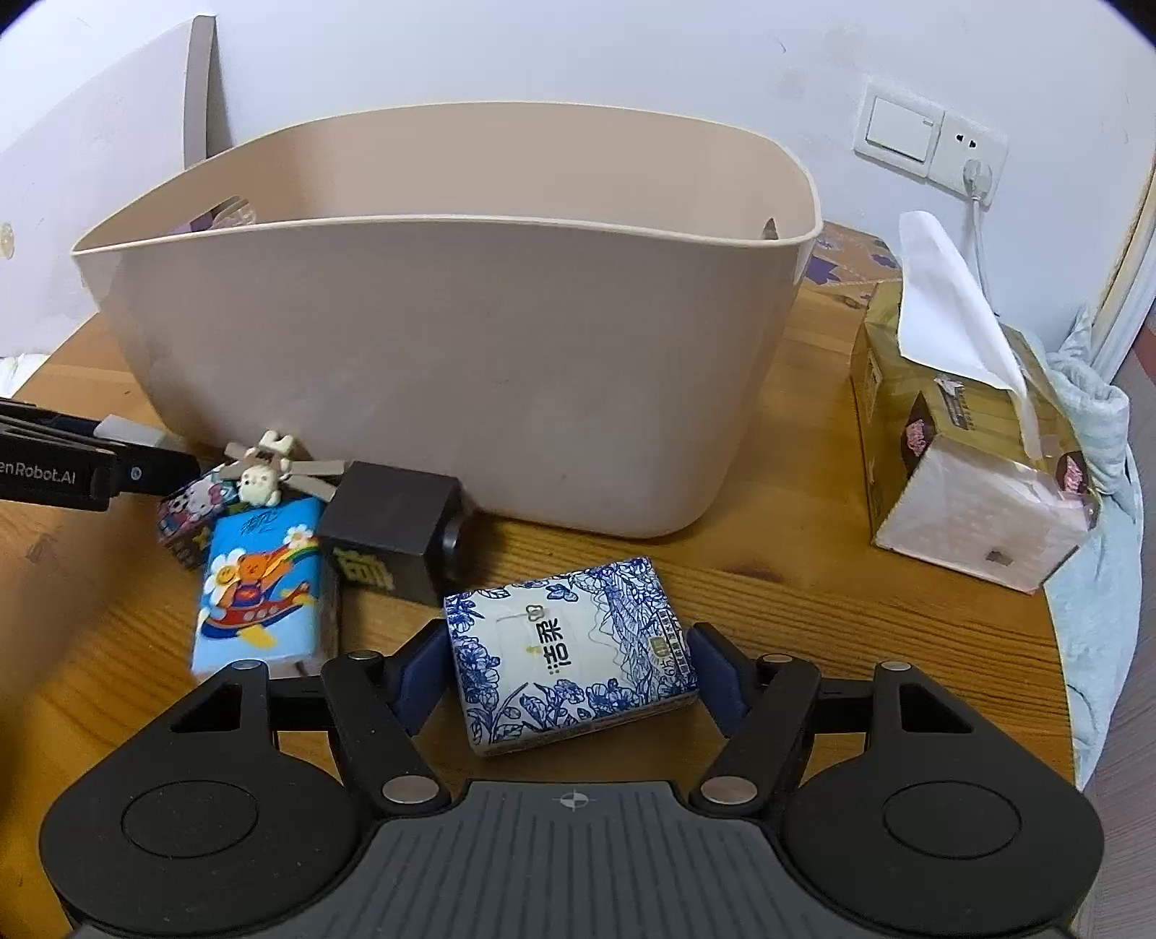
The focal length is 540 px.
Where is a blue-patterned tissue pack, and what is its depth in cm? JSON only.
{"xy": [560, 656], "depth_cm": 12.5}
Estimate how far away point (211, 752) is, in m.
0.055
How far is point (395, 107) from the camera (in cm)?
24.2
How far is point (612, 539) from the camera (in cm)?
19.6
